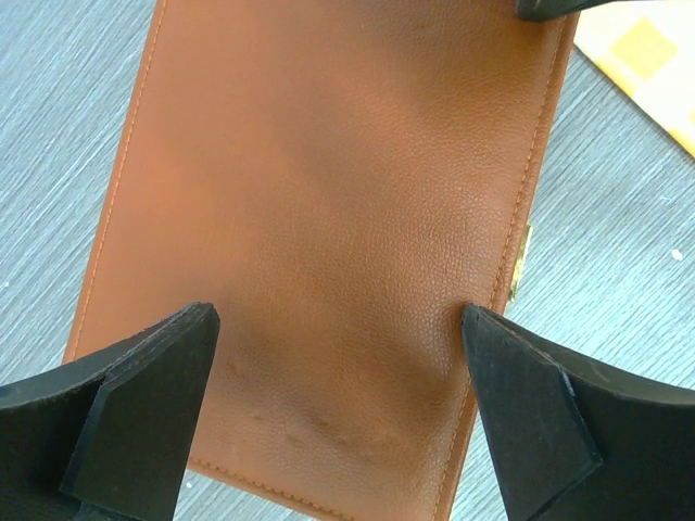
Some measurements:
Quick check: how far is pixel (x=194, y=504) from pixel (x=550, y=15)? (Unit: centimetres)
30.5 centimetres
What's the distance to pixel (x=443, y=453) from the camera position? (Unit: centimetres)
14.8 centimetres
the depth at pixel (x=194, y=504)? (Unit: centimetres)
25.9 centimetres
Relative to the camera, is pixel (x=30, y=310) nearer than pixel (x=263, y=186)? (Y/N)
N
How far does the camera sit from pixel (x=550, y=15)? (Unit: centimetres)
14.0 centimetres
Note to self: check how much farther pixel (x=20, y=314) is from the camera than pixel (x=426, y=48). (Unit: centimetres)
13.2 centimetres
